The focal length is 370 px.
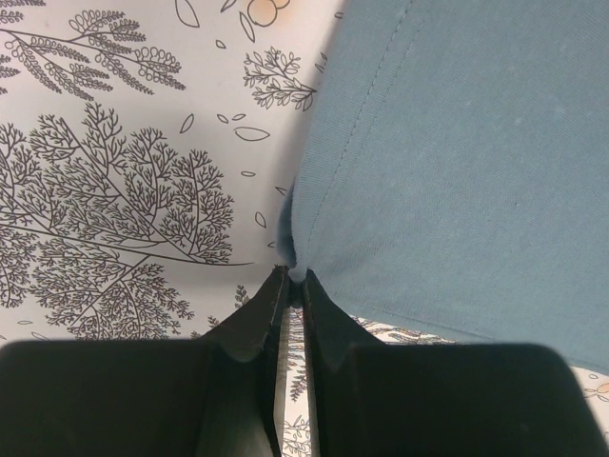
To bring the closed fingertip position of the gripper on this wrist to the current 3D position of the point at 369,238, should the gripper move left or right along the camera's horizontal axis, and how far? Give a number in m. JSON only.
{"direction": "right", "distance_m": 0.029}

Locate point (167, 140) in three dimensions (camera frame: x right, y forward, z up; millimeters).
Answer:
(-43, 123, 30)

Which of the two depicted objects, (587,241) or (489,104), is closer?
(489,104)

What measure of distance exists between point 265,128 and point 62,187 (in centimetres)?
7.3

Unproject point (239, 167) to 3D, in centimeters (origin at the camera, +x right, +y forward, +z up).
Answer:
(-2.0, 12.8, 2.2)

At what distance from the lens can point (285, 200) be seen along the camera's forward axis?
0.438 feet

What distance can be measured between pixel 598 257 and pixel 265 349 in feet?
0.492

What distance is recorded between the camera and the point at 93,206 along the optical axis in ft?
0.434

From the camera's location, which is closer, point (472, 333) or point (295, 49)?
point (295, 49)

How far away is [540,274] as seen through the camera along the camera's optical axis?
0.156 m

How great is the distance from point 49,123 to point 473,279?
0.167 metres

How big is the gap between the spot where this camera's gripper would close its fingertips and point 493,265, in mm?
83

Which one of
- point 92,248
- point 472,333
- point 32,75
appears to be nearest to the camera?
point 32,75

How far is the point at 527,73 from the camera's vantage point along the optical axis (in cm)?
11.9

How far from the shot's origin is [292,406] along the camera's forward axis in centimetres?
19.1

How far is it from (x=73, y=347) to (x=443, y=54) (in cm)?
12.4

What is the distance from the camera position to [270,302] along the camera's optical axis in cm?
10.6

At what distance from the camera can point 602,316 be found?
0.550 feet

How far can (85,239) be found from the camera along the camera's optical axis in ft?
0.454

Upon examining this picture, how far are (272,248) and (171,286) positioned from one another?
0.146 ft

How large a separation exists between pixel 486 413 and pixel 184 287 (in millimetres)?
136

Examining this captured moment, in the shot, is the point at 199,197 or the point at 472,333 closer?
the point at 199,197

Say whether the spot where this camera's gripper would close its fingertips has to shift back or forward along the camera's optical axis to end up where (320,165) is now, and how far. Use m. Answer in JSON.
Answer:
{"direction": "back", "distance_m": 0.019}

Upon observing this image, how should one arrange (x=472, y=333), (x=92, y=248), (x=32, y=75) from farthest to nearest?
(x=472, y=333), (x=92, y=248), (x=32, y=75)

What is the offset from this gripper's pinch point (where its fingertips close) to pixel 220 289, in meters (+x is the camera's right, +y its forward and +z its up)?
(-0.030, 0.004, -0.006)

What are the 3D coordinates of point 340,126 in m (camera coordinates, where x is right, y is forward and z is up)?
(0.014, 0.124, 0.035)

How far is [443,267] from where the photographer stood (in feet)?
0.500
